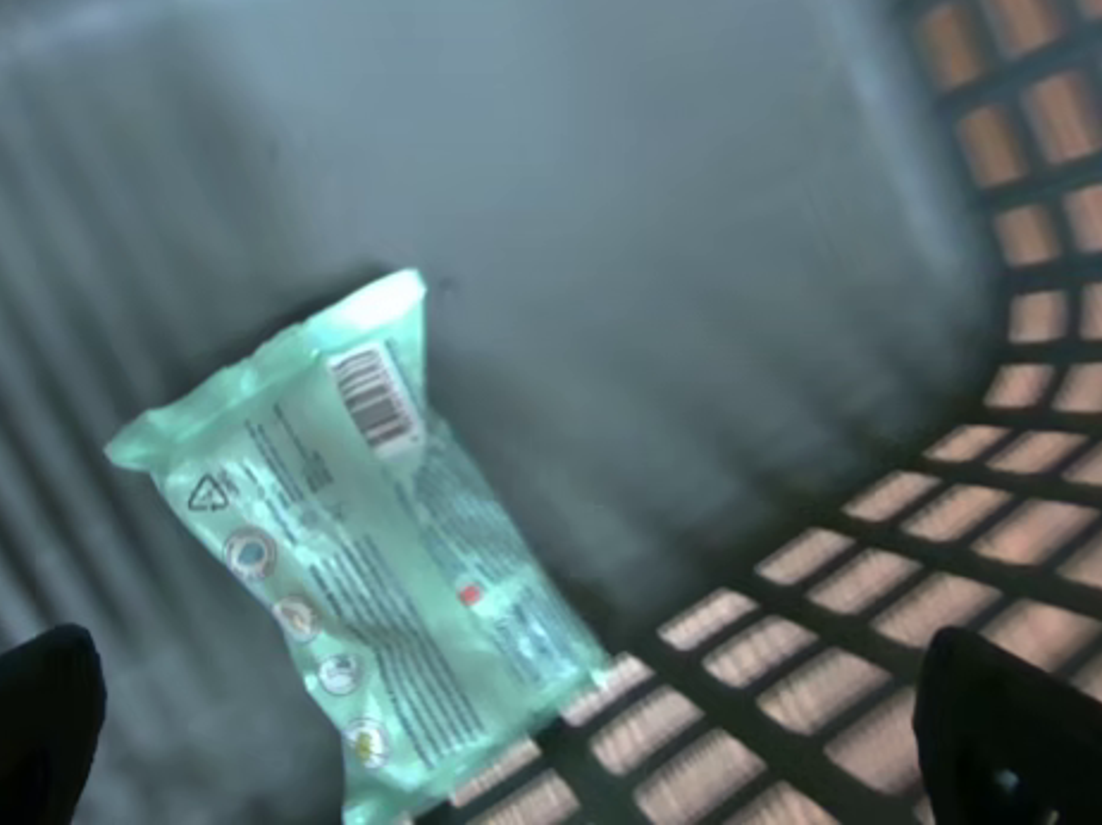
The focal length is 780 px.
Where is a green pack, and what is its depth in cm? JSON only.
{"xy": [316, 475], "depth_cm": 19.3}
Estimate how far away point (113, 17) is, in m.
0.205
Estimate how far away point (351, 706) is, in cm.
19.3
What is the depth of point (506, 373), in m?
0.237
